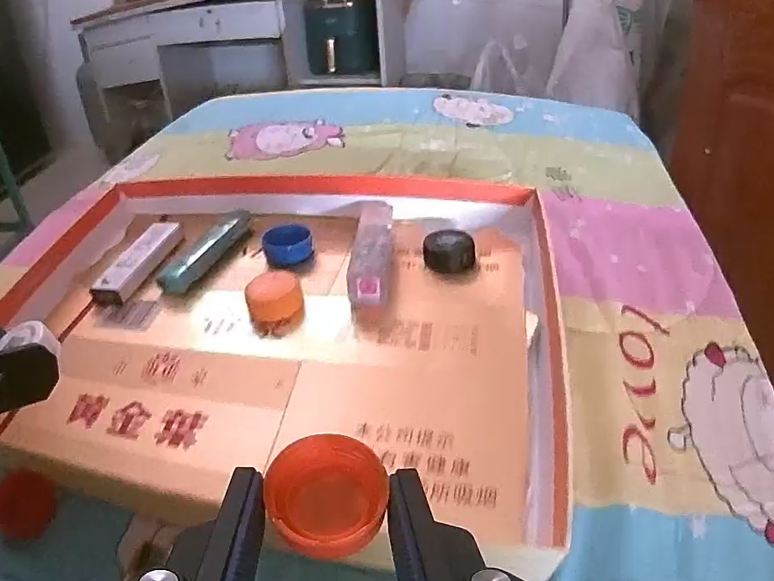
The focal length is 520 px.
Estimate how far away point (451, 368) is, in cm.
22.8
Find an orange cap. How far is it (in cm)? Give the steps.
Position in the image: (328, 504)
Endpoints: (326, 433), (326, 559)
Size in pixels = 559 - 433 = 126 px
Physical size ≈ 3.1 cm
Distance from the camera = focal length * physical size / size in pixels = 520 * 3.1 / 126 = 12.8 cm
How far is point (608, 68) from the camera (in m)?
1.062
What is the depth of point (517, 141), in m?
0.428
